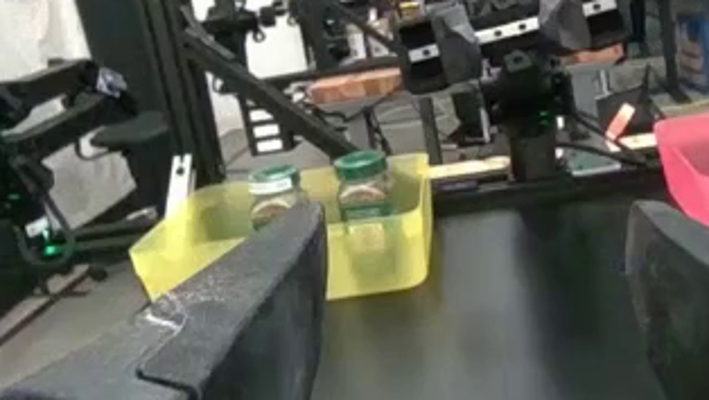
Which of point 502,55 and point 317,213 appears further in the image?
point 502,55

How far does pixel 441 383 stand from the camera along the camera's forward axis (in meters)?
0.479

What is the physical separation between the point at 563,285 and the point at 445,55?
20.0cm

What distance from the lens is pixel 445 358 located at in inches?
19.95

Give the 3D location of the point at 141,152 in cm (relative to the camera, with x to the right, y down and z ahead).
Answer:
(-96.2, -22.8, 346.8)

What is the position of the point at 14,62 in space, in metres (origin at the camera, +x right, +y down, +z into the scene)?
(-1.479, -0.613, 3.324)

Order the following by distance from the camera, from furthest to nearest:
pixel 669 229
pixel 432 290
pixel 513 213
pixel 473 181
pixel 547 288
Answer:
pixel 473 181, pixel 513 213, pixel 432 290, pixel 547 288, pixel 669 229

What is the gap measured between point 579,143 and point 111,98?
52.6 centimetres

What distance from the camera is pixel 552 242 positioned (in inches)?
25.50

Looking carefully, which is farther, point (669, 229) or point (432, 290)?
point (432, 290)

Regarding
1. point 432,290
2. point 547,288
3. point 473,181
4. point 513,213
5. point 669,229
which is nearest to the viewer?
point 669,229

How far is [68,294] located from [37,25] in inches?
48.37

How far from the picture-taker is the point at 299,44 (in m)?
2.238

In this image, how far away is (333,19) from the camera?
215.0 cm

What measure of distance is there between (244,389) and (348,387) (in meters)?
0.437

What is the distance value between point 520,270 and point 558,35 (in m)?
0.195

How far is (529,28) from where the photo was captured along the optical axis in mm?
566

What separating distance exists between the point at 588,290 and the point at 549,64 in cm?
24.4

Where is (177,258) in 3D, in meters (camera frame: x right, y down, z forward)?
(-0.143, 0.046, 0.633)

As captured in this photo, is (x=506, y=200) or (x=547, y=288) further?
(x=506, y=200)

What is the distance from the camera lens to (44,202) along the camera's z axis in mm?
888

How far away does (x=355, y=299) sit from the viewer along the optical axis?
2.052 ft

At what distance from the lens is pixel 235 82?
77.8 cm
